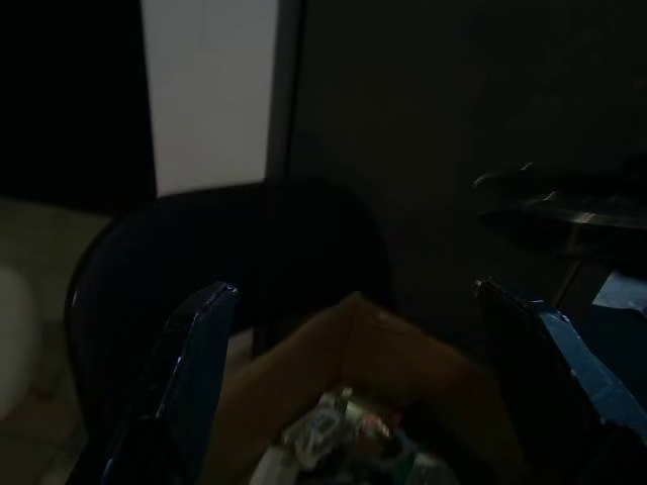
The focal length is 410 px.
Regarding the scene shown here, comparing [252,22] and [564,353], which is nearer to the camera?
[564,353]

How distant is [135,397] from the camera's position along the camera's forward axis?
6.8 cm

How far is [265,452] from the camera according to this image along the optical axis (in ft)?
1.716

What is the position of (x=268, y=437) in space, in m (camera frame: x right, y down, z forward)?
(-0.079, 0.256, 0.517)

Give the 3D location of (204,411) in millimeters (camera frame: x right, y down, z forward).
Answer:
(-26, 36, 83)

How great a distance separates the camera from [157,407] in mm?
67

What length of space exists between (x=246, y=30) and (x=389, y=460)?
551mm

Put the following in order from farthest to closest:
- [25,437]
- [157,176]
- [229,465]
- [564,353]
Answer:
[25,437], [157,176], [229,465], [564,353]

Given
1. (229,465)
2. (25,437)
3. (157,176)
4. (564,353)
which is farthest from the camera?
(25,437)

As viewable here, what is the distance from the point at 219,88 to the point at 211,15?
8.4 cm

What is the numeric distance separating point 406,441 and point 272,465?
17.2 cm

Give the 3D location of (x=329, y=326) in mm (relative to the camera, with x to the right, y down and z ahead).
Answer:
(-2, 125, 560)

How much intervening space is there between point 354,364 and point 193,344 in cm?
59.0

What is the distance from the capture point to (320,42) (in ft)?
1.944

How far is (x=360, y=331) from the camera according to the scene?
615mm

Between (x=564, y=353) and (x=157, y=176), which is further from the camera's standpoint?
(x=157, y=176)

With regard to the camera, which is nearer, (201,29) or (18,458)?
(201,29)

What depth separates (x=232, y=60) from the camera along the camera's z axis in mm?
521

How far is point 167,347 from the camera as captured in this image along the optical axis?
79 millimetres

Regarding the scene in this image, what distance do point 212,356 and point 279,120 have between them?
0.556m

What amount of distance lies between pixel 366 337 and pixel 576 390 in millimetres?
557

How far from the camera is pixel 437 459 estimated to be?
51.4cm

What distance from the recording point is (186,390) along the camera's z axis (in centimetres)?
7.6
